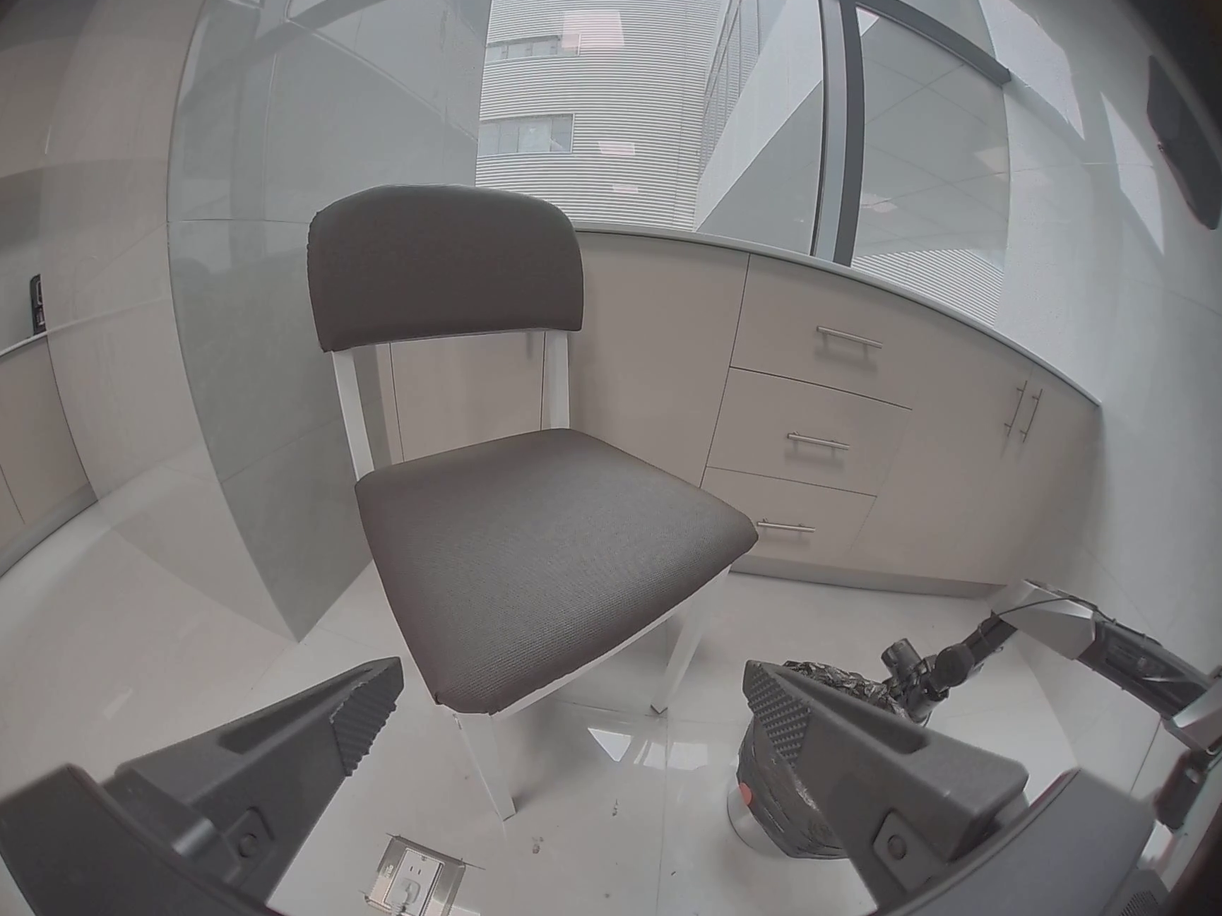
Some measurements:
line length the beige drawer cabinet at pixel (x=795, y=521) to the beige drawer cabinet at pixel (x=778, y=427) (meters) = 0.26
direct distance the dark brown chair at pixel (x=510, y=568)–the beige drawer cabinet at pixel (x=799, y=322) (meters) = 0.70
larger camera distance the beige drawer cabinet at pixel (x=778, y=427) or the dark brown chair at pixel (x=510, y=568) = beige drawer cabinet
